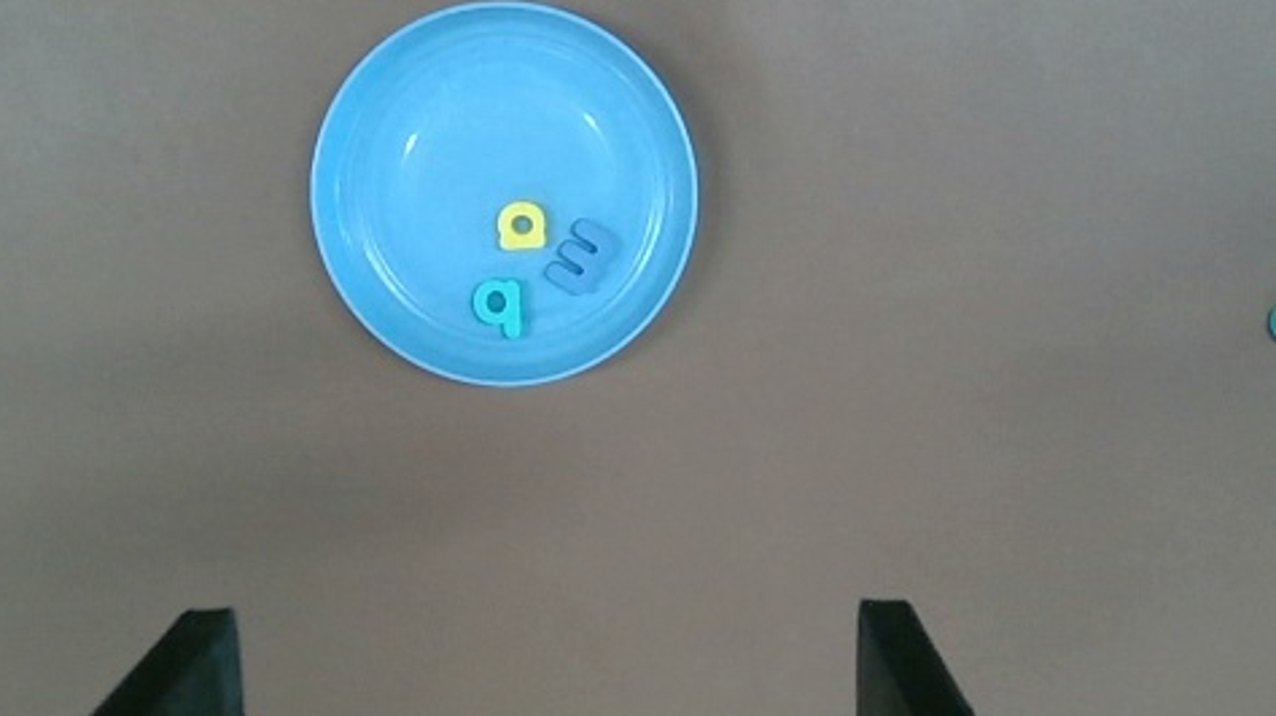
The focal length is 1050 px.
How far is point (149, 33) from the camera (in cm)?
54.9
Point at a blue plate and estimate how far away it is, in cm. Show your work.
Pixel: (488, 109)
Opposite edges: (313, 195), (695, 195)
Span in the image = 695 − 313 = 382 px
Actual span ≈ 19.6 cm
Depth = focal length × actual span ÷ span in the image = 1050 × 19.6 ÷ 382 = 53.9 cm
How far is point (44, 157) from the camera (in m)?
0.556
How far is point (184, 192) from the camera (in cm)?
55.8
